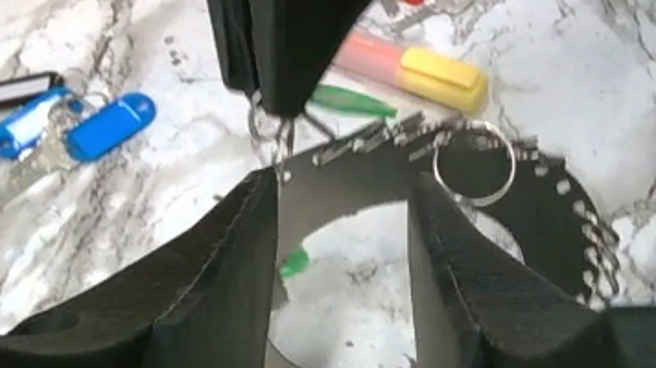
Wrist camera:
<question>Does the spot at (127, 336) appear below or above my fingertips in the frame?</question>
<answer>Below.</answer>
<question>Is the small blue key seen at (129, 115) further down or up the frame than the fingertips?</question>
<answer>Up.</answer>
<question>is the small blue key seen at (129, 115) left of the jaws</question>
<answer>Yes.</answer>
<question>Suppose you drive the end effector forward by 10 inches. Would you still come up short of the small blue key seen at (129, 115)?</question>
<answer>No.</answer>
